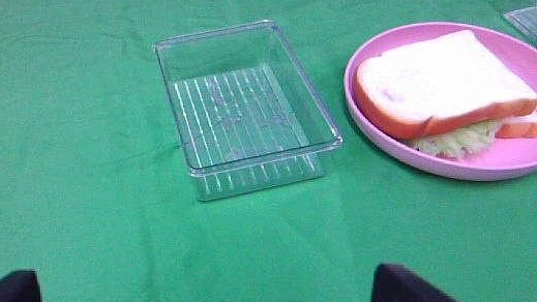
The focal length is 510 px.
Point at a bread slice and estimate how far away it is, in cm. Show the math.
Position in the image: (431, 87)
Edges: (357, 102), (508, 69)
Size in pixels = sqrt((508 - 357)^2 + (102 - 69)^2) = 155 px
True size ≈ 13.6 cm
Distance from the camera = focal length * true size / size in pixels = 510 * 13.6 / 155 = 44.7 cm
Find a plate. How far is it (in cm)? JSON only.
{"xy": [508, 159], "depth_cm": 46.0}
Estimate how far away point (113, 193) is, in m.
0.463
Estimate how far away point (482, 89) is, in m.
0.450
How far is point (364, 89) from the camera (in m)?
0.464
